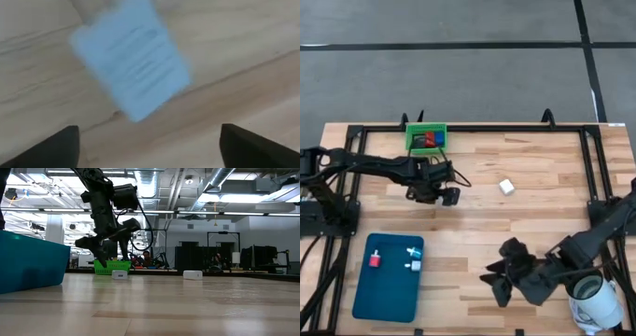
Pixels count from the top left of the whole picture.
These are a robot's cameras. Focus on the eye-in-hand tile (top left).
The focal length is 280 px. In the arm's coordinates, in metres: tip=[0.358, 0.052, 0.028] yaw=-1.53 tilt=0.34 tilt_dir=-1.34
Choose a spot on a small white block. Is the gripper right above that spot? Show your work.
Small white block: at (131, 55)
Where the gripper would land: (138, 121)
Gap right in the picture ≈ -0.004 m
Gap up in the picture ≈ 0.031 m
Picture right, in the arm's axes = (cos(yaw), sin(yaw)) = (cos(-1.53), sin(-1.53)) = (0.041, -0.999)
Picture up, in the arm's axes = (-sin(yaw), cos(yaw)) = (0.999, 0.041)
Move = gap right × picture right + gap up × picture up = -0.004 × (0.041, -0.999) + 0.031 × (0.999, 0.041) = (0.031, 0.005) m
Target = tip + move = (0.358, 0.052) + (0.031, 0.005) = (0.389, 0.057) m
Distance to move = √(0.031² + 0.005²) = 0.031 m
Lined up (within 0.02 m)? 0.031 ≥ 0.02, so no
